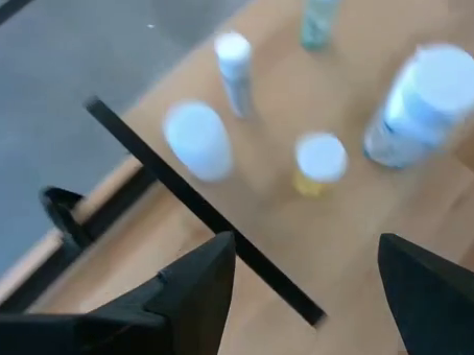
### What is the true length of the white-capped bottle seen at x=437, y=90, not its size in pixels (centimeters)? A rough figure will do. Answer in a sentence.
The span of the white-capped bottle seen at x=437, y=90 along its longest direction is 9 centimeters.

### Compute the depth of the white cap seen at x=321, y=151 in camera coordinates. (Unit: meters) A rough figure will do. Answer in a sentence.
The camera sees the white cap seen at x=321, y=151 at a depth of 0.19 meters.

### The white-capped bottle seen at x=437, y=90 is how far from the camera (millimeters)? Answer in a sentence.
The range from the camera to the white-capped bottle seen at x=437, y=90 is 172 millimeters.

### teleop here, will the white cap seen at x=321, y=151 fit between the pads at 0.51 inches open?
No.

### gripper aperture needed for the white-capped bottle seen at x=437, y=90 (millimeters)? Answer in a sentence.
The real width of the white-capped bottle seen at x=437, y=90 is roughly 40 millimeters.

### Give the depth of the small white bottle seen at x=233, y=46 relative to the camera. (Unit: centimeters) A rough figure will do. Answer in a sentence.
The distance between the lens and the small white bottle seen at x=233, y=46 is 18 centimeters.

